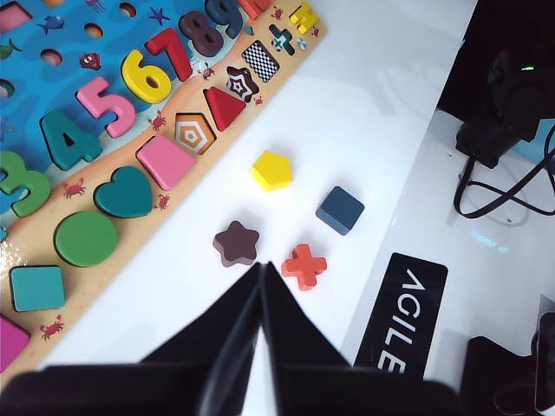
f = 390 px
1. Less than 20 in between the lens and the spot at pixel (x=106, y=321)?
yes
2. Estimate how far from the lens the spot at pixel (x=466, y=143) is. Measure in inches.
approx. 20.4 in
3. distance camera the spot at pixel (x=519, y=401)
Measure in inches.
approx. 11.9 in
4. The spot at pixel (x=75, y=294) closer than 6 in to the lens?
no
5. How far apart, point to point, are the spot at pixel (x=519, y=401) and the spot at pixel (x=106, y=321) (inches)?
approx. 12.2 in
